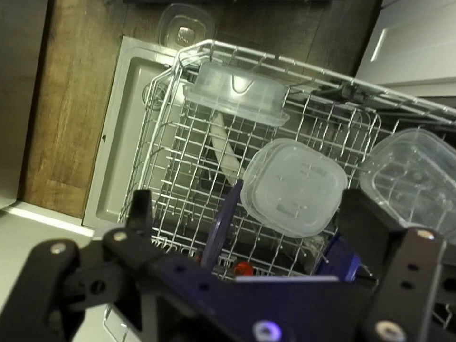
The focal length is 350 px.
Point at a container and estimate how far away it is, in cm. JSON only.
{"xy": [295, 179], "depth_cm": 57.2}
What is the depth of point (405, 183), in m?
0.562
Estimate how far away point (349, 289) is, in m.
0.094
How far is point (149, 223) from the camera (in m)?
0.134
